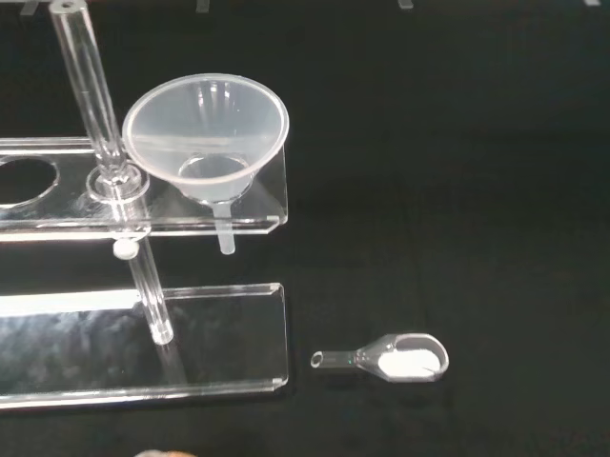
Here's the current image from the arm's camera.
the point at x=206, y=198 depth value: 0.323 m
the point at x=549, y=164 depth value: 0.630 m
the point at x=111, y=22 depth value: 0.804 m
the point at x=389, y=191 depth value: 0.596 m
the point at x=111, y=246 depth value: 0.538 m
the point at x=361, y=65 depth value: 0.750 m
